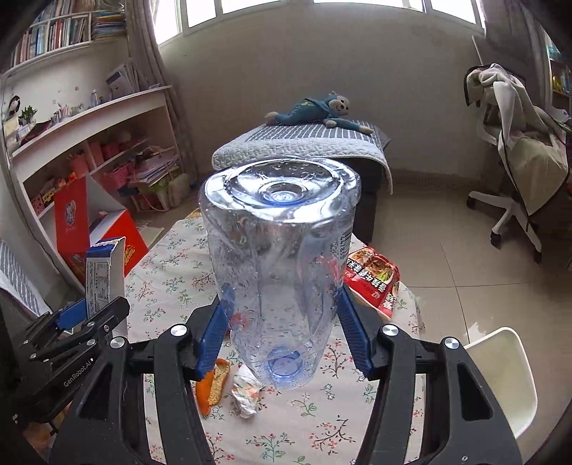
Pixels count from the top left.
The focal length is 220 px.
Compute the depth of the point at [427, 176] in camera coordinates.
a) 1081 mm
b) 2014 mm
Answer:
a)
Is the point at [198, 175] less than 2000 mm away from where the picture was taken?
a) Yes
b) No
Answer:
a)
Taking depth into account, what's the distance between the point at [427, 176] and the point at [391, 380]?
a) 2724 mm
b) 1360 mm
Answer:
b)
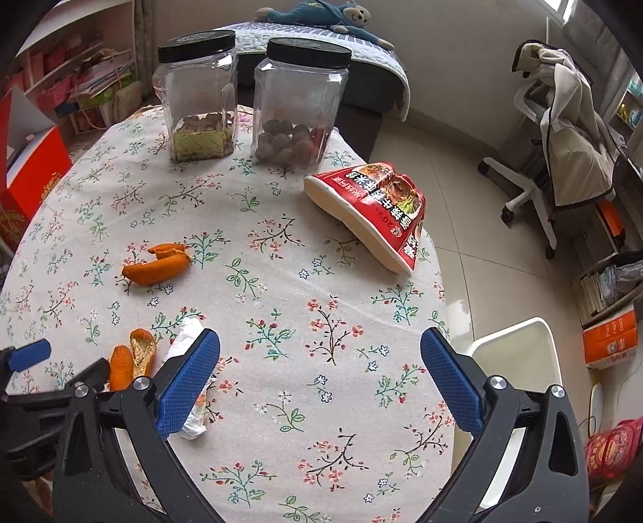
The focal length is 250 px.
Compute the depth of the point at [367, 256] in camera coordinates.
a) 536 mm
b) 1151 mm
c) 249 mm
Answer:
c)
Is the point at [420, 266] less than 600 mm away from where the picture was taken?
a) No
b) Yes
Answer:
b)
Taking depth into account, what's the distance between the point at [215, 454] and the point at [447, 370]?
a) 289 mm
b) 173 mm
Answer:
b)
